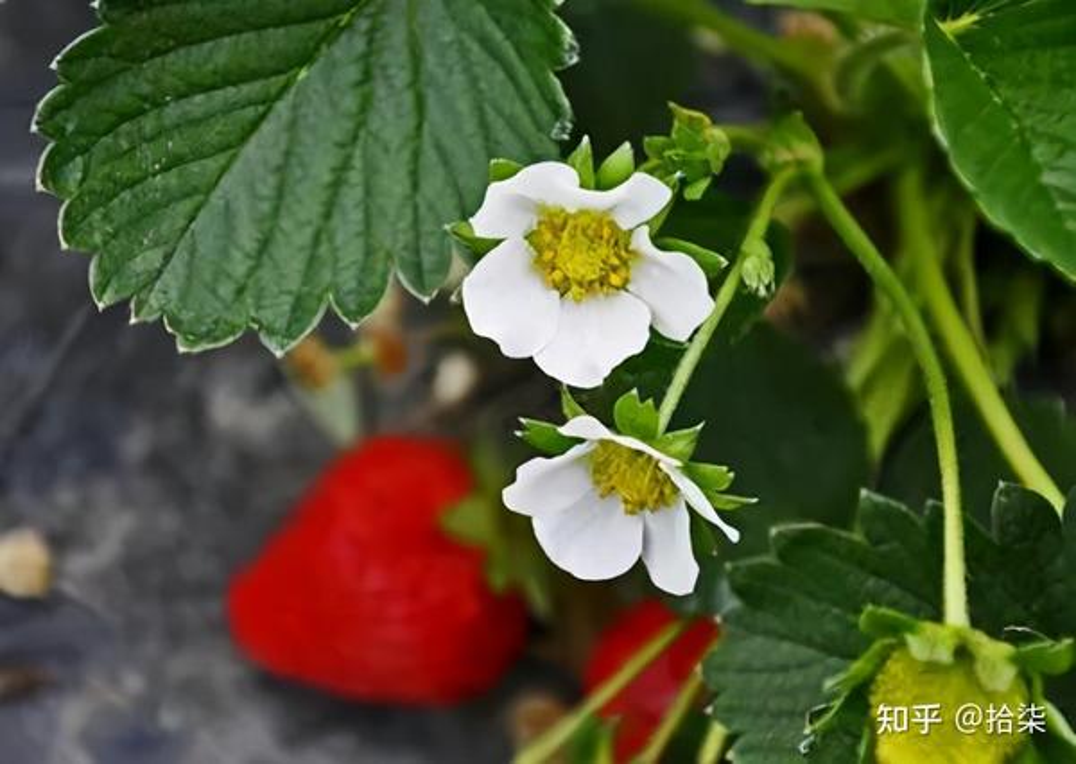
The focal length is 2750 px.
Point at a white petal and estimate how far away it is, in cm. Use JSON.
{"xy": [511, 300], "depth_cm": 27.0}
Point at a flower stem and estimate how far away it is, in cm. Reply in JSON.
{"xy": [931, 384], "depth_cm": 27.8}
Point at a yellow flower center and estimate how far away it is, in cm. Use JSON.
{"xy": [581, 251], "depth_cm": 27.0}
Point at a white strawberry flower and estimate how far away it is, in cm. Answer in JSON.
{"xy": [578, 273], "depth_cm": 27.0}
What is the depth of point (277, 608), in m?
0.386
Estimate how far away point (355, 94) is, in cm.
29.6
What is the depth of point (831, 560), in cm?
29.3
